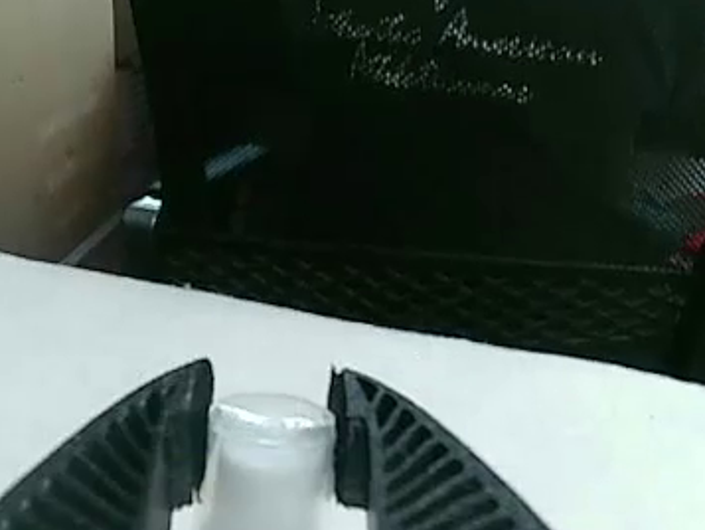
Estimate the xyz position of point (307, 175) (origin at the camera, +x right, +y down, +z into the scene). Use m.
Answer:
(-0.034, -0.068, 0.669)

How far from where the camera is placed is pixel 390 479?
0.110 metres

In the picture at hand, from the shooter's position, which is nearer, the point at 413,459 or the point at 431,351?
the point at 413,459

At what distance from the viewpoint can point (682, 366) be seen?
68.9cm

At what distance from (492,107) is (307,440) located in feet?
1.650

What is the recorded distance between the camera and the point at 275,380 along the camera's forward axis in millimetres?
409

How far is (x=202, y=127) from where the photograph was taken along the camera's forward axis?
2.188ft

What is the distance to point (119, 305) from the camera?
45.7cm

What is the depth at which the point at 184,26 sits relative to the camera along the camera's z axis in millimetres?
624

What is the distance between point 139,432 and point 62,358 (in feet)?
1.026

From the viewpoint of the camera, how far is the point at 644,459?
0.391 m

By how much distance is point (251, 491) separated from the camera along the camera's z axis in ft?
0.416

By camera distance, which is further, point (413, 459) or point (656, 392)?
point (656, 392)

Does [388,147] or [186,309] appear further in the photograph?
[388,147]

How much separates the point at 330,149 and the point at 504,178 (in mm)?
127

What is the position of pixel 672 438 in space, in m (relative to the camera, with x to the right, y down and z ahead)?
(0.143, 0.077, 0.405)

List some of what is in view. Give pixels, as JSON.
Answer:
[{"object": "clear spray bottle", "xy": [265, 469]}]

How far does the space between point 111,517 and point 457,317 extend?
61.1 centimetres
